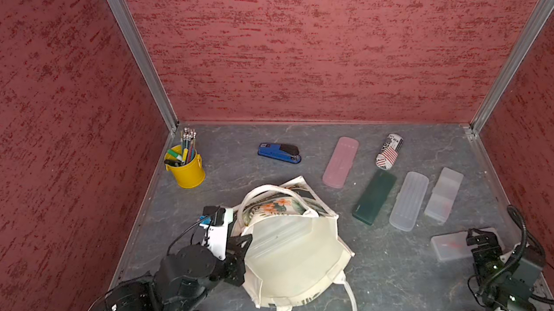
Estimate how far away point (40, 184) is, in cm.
66.1
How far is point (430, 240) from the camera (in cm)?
92.4
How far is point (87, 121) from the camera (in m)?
0.799
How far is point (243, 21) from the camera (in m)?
0.940
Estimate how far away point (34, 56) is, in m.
0.641
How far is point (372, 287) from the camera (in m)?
0.854
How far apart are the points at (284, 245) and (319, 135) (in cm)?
46.9
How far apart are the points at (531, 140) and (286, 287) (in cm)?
84.6
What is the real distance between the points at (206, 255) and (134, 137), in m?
0.699
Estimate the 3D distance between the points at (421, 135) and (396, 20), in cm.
45.1
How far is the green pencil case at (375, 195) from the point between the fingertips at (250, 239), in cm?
49.9
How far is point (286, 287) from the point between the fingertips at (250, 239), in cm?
19.2
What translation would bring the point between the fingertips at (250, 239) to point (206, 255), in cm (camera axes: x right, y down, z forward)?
-3.0, -2.7, -18.9
